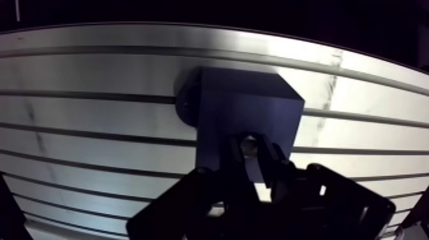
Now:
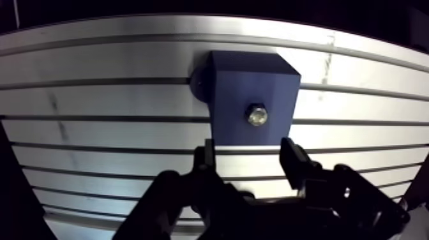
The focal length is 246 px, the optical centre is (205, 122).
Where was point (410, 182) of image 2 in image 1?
[408, 211]
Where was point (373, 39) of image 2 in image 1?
[384, 62]
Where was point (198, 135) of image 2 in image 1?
[181, 159]
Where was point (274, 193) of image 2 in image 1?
hidden
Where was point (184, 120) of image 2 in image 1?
[166, 142]
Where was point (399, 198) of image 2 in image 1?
[397, 226]
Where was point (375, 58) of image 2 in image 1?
[385, 82]
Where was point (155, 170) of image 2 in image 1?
[135, 190]
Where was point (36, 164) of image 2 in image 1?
[15, 172]
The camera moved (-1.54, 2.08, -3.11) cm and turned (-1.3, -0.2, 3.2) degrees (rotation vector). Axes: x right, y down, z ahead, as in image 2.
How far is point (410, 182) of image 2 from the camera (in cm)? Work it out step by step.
Match in image 1: (408, 211)
Lens distortion: too large to triangulate
Depth ≈ 39.8 cm
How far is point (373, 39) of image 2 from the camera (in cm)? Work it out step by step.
Match in image 1: (384, 62)
Lens distortion: too large to triangulate
Depth ≈ 24.4 cm
